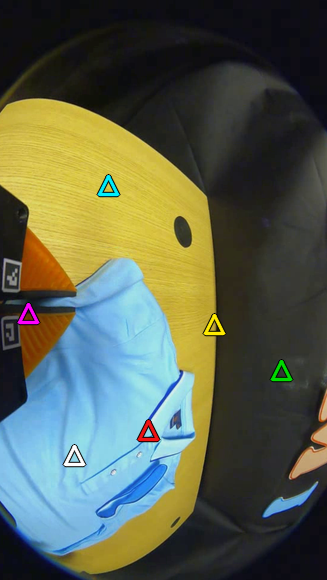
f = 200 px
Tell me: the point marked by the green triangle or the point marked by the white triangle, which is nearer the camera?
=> the point marked by the white triangle
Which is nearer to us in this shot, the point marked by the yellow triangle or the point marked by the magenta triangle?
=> the point marked by the magenta triangle
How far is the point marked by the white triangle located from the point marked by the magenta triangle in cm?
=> 15.8 cm
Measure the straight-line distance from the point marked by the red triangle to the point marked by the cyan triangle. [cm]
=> 31.1 cm
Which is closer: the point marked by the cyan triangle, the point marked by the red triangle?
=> the point marked by the cyan triangle
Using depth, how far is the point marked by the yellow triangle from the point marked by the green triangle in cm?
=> 19.4 cm
